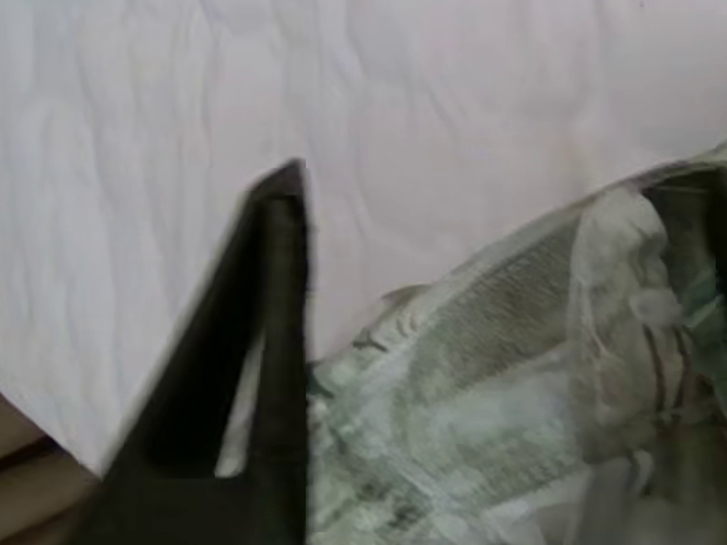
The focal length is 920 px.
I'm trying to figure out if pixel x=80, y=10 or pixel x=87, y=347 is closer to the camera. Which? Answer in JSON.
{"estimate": "pixel x=80, y=10"}
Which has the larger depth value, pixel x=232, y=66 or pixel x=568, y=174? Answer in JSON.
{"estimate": "pixel x=232, y=66"}
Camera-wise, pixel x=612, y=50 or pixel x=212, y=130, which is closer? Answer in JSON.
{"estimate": "pixel x=612, y=50"}
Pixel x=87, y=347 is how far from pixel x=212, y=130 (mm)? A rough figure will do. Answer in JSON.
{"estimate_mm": 244}
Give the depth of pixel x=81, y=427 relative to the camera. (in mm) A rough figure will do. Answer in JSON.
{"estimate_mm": 696}
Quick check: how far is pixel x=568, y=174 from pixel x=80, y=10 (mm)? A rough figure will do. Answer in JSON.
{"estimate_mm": 341}
